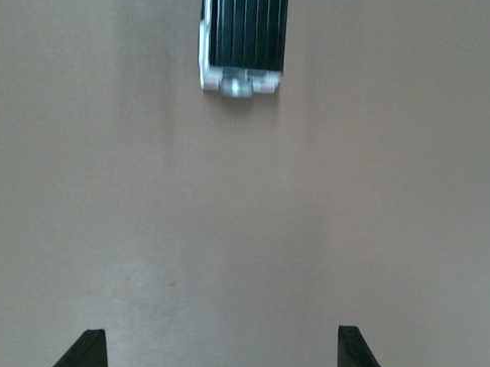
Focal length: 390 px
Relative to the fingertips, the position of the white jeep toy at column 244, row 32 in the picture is higher.
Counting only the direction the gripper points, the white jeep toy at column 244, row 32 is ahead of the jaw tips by 69 mm.
